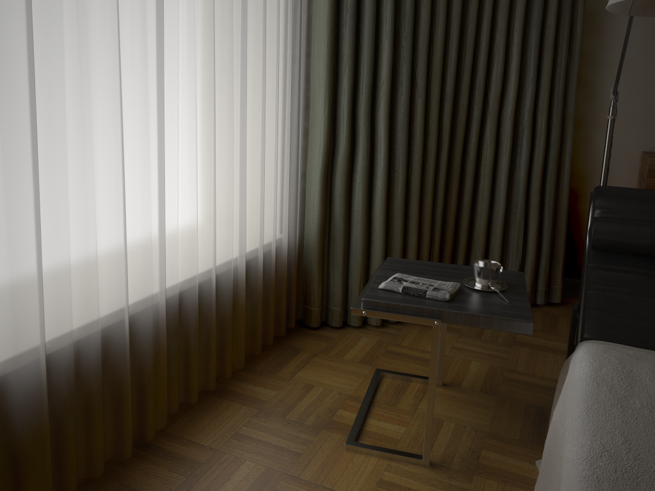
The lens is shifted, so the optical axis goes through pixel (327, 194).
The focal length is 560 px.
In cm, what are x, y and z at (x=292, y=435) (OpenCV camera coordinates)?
(-12, 82, 193)

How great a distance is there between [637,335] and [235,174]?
1.55 metres

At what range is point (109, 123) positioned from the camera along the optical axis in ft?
5.07

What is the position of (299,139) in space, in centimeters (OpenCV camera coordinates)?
(-13, -25, 255)

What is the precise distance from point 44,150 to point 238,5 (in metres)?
0.95

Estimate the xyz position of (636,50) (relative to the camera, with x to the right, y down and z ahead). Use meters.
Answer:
(1.70, -0.79, 3.11)

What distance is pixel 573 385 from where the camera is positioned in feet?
4.60

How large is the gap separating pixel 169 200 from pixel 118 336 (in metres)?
0.44

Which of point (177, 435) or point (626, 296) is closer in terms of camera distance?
point (177, 435)

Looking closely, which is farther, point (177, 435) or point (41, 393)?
point (177, 435)

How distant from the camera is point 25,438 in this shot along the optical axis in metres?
1.38

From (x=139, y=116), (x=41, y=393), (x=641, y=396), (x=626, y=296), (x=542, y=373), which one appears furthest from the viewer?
(x=542, y=373)

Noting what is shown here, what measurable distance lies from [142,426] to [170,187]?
0.77m

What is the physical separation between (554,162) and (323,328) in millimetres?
1538

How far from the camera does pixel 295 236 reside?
262 cm

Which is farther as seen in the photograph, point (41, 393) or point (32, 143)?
point (41, 393)

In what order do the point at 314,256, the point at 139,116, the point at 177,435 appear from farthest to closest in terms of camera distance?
the point at 314,256, the point at 177,435, the point at 139,116

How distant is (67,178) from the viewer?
4.71 feet

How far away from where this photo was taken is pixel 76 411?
1.57 metres

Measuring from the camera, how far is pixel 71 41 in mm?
1417

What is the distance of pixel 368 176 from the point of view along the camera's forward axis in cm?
270

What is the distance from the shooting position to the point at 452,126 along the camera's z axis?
9.58ft

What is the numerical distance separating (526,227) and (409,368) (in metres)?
1.18
